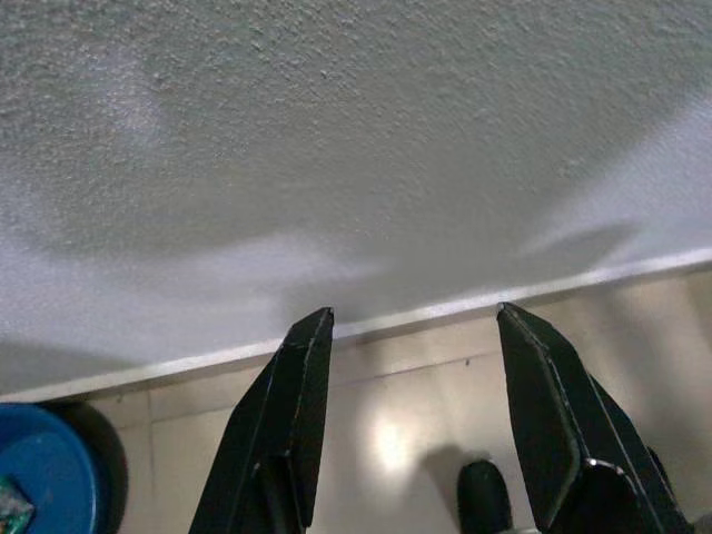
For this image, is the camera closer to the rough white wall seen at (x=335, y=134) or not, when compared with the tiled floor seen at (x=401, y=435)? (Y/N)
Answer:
Y.
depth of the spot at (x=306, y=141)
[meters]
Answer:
Roughly 0.186 m.
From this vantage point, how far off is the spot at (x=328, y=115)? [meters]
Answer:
Roughly 0.174 m.
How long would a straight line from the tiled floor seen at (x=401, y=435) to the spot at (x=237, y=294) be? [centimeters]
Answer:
Roughly 41.7 cm.
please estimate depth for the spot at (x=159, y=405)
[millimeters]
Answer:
Roughly 676 mm.
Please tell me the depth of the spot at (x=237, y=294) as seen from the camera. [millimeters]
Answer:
Roughly 345 mm.
